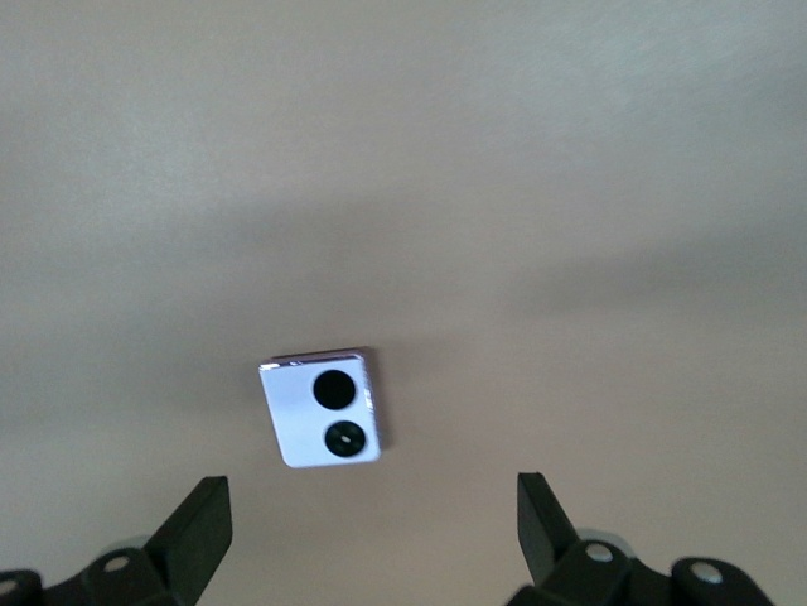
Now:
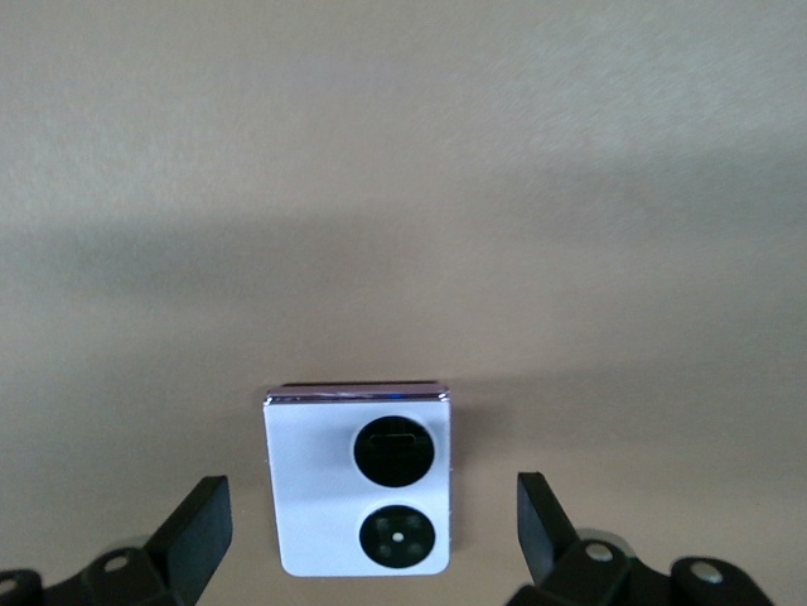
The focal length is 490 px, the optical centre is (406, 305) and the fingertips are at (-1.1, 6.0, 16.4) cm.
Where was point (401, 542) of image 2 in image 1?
[348, 442]
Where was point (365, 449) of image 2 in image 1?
[319, 390]
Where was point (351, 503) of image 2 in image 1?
[316, 422]
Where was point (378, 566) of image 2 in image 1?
[338, 457]
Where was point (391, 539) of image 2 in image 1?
[342, 441]
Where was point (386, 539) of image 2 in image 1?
[339, 441]
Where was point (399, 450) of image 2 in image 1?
[337, 388]
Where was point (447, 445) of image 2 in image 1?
[363, 383]
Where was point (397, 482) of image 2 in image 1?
[339, 406]
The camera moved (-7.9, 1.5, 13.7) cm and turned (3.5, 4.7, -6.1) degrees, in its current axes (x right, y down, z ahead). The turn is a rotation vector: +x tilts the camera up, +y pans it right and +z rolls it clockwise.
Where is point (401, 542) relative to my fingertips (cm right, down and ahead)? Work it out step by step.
In image 1: (348, 442)
Lens distortion: small
With the camera's turn undone = (348, 442) rotated by (-3.5, -4.7, 6.1) degrees = (289, 468)
Parallax in x = 289 - 401 = -112 px
Pixels from centre = 289 - 406 = -117 px
Depth = (focal length × move right - pixels from centre × move ahead) / parallax = (490 × (-7.9) - (-117) × 13.7) / (-112) = (-3871 - (-1602.9)) / (-112) = -2268.1 / (-112) = 20.3 cm
Right of the camera = (x - centre x) × depth / focal length = (401 - 406) × 20.3 / 490 = -0.2 cm
Down from the camera = (y - centre y) × depth / focal length = (542 - 305) × 20.3 / 490 = 9.8 cm
From the fingertips = (right, down, depth) - fingertips = (-0.2, 9.8, 20.3) - (-1.1, 6.0, 16.4) = (0.9, 3.8, 3.9) cm
Between the fingers? no
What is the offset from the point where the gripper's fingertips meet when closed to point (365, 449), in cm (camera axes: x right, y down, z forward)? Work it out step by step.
In image 1: (319, 390)
Lens distortion: small
With the camera's turn undone = (319, 390) rotated by (-3.5, -4.7, 6.1) degrees = (265, 411)
Parallax in x = 265 - 365 = -100 px
Pixels from centre = 265 - 406 = -141 px
Depth = (focal length × move right - pixels from centre × move ahead) / parallax = (490 × (-7.9) - (-141) × 13.7) / (-100) = (-3871 - (-1931.7)) / (-100) = -1939.3 / (-100) = 19.4 cm
Right of the camera = (x - centre x) × depth / focal length = (365 - 406) × 19.4 / 490 = -1.6 cm
Down from the camera = (y - centre y) × depth / focal length = (449 - 305) × 19.4 / 490 = 5.7 cm
From the fingertips = (right, down, depth) - fingertips = (-1.6, 5.7, 19.4) - (-1.1, 6.0, 16.4) = (-0.5, -0.3, 3.0) cm
Between the fingers? no
